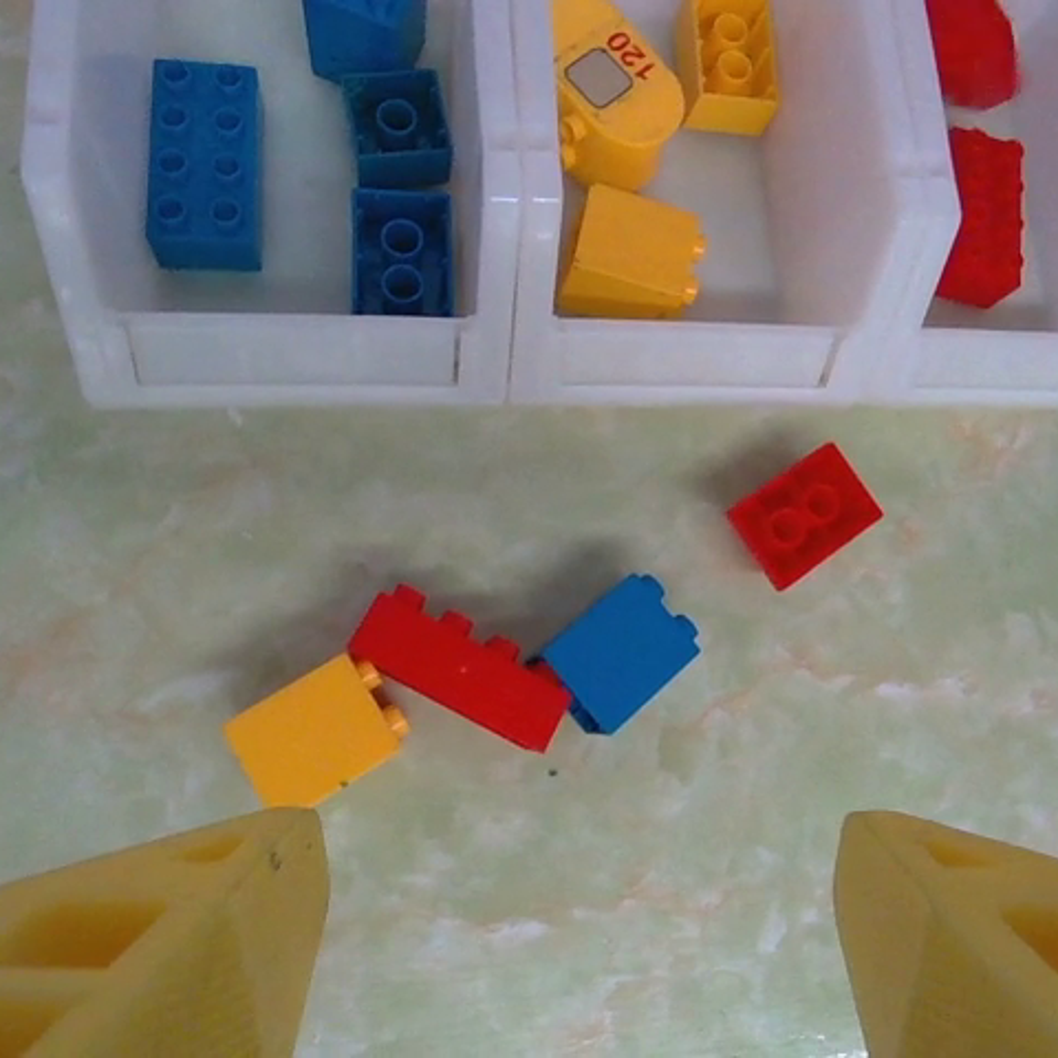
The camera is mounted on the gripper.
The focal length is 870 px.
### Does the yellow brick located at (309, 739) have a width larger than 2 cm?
yes

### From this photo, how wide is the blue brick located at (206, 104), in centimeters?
3.3 cm

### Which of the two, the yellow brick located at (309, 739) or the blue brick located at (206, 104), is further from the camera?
the blue brick

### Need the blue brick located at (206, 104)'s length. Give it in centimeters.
6.7 cm

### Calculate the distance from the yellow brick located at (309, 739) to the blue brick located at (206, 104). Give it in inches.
8.0 in

